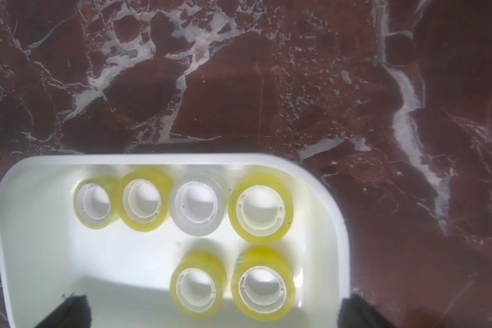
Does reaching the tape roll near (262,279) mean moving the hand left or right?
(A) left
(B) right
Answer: B
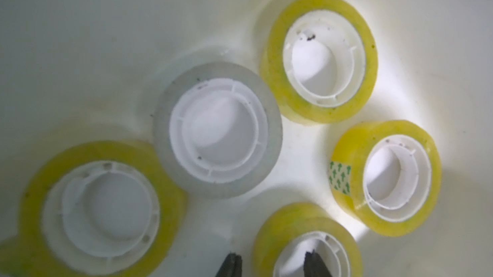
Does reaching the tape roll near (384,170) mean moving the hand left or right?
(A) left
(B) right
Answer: B
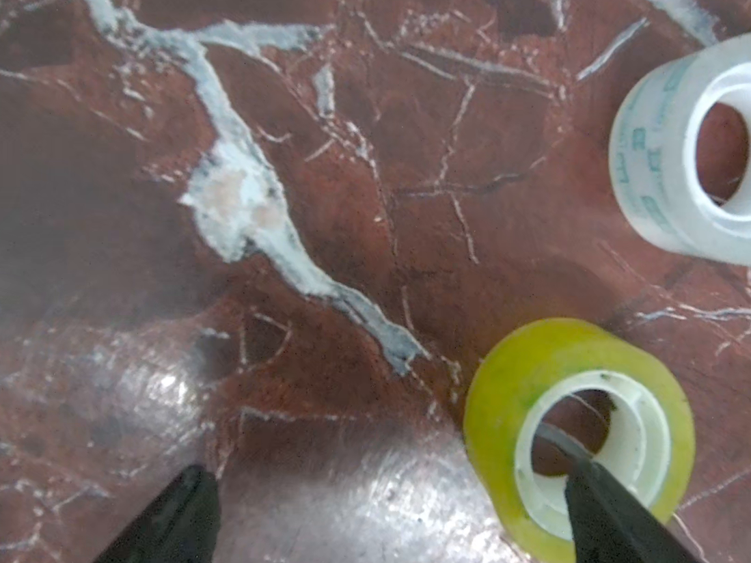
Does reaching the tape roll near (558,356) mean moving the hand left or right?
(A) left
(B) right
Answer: B
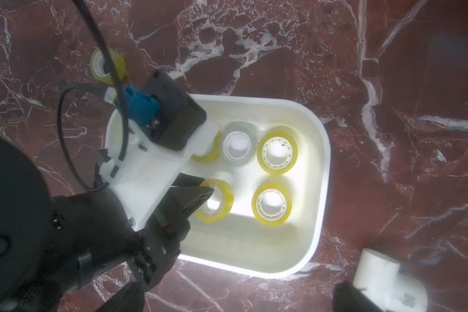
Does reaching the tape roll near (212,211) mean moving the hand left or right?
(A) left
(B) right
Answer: A
